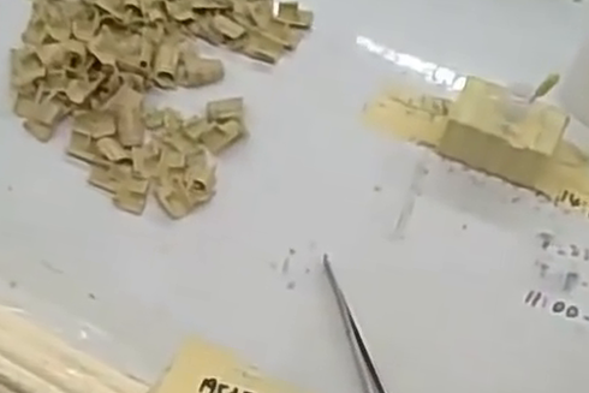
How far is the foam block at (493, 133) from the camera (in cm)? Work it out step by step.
Endpoints: (447, 111), (556, 153)
True size: about 5.9 cm
Apparent size = sqrt((556 - 447)^2 + (153 - 111)^2) = 117 px
Focal length: about 850 px
Distance from the camera = focal length * true size / apparent size = 850 * 5.9 / 117 = 42.9 cm
